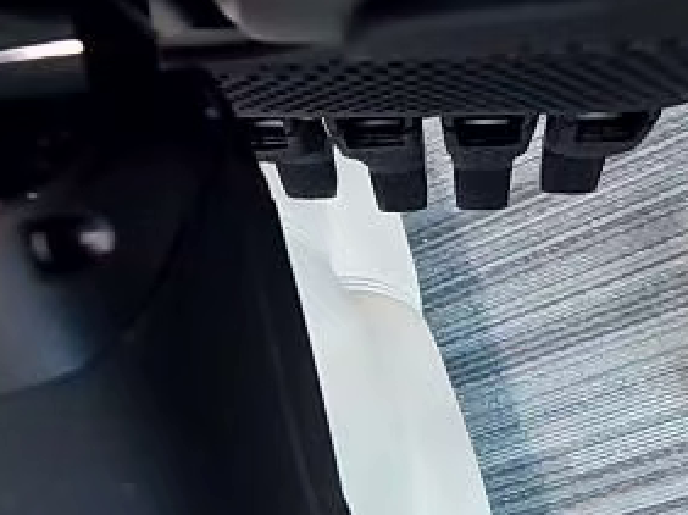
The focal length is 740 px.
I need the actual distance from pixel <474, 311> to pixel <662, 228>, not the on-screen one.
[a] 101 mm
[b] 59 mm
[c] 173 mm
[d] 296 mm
c
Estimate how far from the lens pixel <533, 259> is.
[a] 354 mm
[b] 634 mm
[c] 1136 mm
b
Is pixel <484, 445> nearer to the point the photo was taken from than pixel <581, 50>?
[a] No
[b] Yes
a
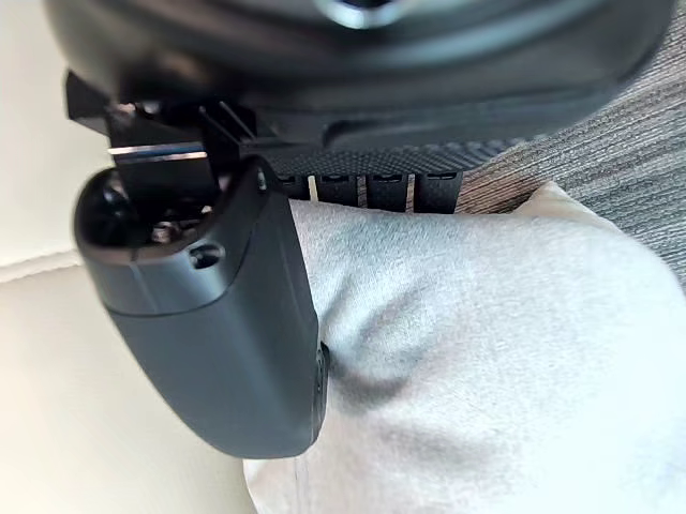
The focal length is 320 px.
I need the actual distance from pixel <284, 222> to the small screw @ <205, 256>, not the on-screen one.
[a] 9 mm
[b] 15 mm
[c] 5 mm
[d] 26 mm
d
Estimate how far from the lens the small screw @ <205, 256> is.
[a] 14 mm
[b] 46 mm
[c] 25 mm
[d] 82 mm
b
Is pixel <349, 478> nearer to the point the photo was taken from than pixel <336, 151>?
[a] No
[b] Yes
a
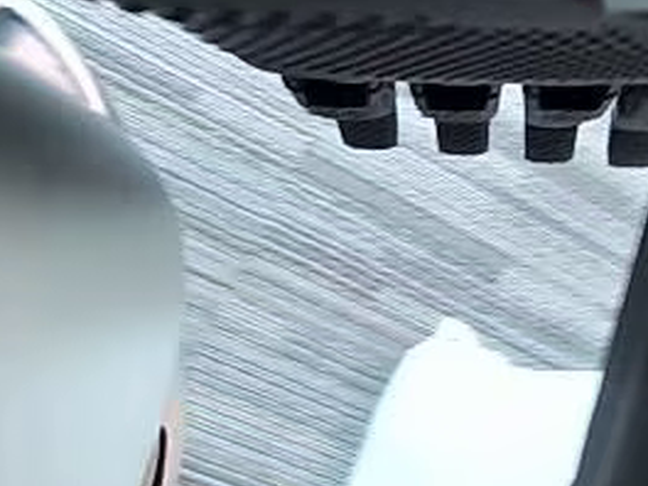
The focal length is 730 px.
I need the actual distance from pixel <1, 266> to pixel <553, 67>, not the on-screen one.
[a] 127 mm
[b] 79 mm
b
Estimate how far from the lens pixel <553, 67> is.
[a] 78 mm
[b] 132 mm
a
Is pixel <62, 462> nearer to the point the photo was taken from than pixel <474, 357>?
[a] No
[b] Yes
b
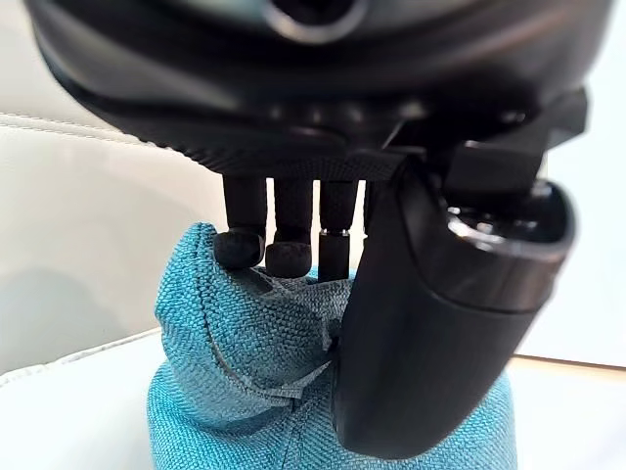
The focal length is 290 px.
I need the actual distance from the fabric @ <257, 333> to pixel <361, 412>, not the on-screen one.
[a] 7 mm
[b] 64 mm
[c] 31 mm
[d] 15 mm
c
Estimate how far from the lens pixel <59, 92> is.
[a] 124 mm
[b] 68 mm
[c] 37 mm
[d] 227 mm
d
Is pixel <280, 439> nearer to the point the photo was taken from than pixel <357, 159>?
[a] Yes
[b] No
b
